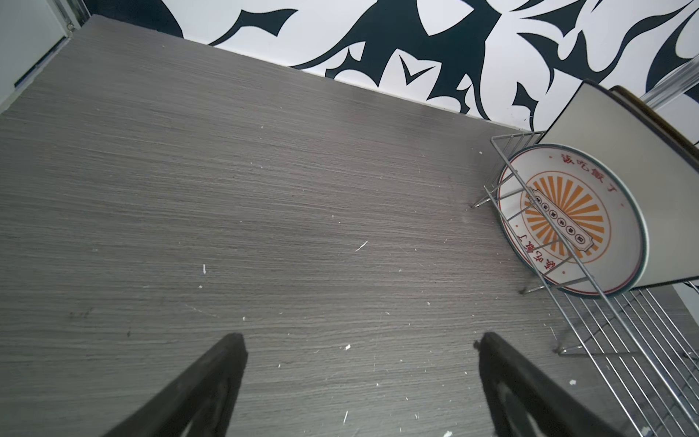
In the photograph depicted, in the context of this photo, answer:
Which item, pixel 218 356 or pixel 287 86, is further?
pixel 287 86

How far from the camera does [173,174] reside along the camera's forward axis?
31.1 centimetres

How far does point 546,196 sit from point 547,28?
1.164 ft

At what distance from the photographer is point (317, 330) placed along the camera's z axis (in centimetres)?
28.0

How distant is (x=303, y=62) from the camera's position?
0.495m

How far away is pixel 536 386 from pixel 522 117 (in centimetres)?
74.5

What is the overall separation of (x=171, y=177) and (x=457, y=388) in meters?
0.417

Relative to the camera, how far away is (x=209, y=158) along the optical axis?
0.335 metres

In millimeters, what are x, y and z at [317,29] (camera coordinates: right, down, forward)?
(-60, -330, 447)

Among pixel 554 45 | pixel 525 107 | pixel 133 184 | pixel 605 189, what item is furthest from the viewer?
pixel 525 107

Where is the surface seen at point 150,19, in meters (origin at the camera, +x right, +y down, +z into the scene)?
(-0.349, -0.326, 0.430)

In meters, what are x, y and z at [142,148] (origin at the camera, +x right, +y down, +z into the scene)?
(-0.260, -0.082, 0.316)

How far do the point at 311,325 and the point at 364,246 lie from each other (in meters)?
0.116

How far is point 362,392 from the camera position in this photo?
0.872 feet

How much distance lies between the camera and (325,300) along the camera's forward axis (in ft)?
0.971

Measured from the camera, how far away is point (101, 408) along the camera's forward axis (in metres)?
0.213

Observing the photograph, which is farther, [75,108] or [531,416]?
[75,108]

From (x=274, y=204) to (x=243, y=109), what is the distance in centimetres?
17.1

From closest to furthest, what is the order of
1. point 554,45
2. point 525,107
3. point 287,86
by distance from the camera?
1. point 287,86
2. point 554,45
3. point 525,107

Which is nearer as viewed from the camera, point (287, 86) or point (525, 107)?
point (287, 86)

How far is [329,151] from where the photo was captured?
401 millimetres

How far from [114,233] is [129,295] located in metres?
0.066

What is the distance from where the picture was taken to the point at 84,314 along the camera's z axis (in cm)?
23.4
